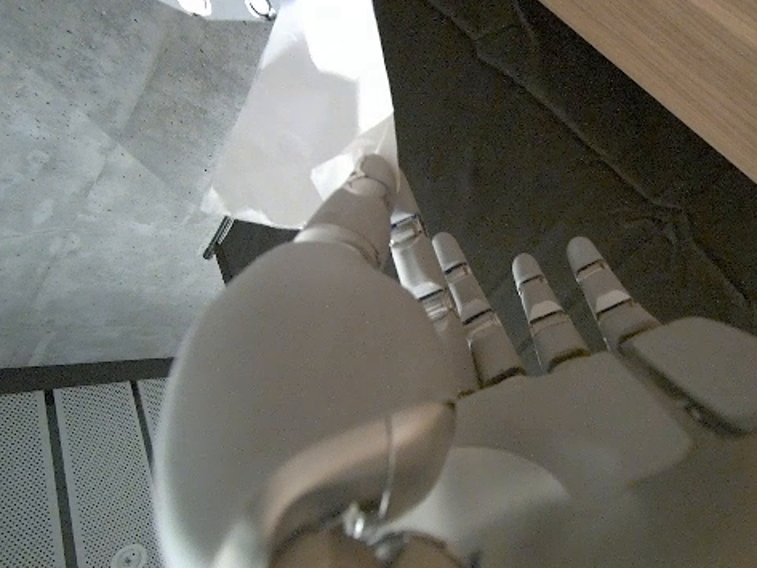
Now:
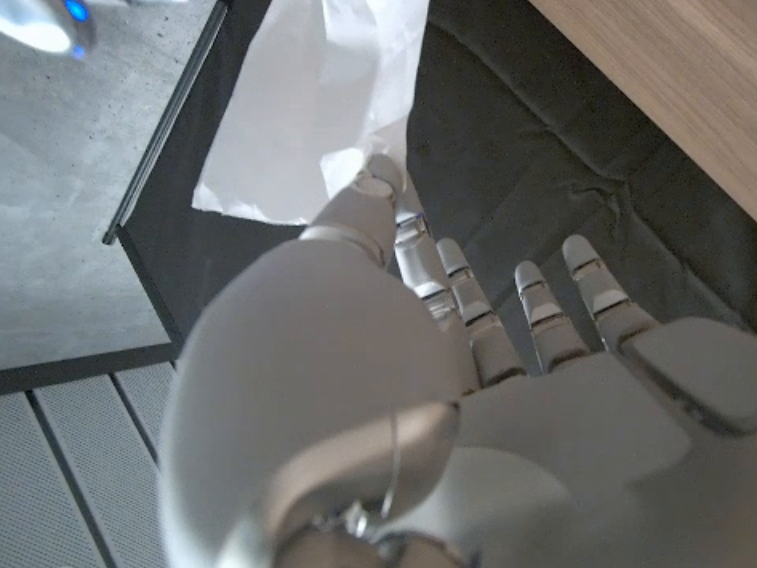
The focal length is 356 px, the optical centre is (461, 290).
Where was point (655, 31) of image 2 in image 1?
[708, 54]
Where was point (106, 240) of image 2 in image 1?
[206, 255]
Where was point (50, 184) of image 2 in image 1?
[172, 207]
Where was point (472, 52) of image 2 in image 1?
[528, 89]
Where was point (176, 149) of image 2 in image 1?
hidden
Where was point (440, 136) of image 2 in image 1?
[493, 166]
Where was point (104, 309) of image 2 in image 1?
[198, 317]
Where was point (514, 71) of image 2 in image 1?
[568, 105]
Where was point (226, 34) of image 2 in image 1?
hidden
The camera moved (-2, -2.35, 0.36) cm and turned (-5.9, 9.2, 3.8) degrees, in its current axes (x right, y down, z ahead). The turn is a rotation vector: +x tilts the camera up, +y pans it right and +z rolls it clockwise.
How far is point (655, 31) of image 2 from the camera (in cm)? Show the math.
In image 1: (708, 54)
Lens distortion: small, but non-square pixels can throw off triangulation
Estimated depth ~ 31.1 cm
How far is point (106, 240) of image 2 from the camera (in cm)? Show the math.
In image 1: (206, 255)
Lens distortion: small
Corrected for the turn = (206, 255) rotated by (5.9, -9.2, -3.8) degrees = (99, 231)
Disparity in y = 231 - 240 = -9 px, too small to triangulate
Estimated depth ~ 86.6 cm
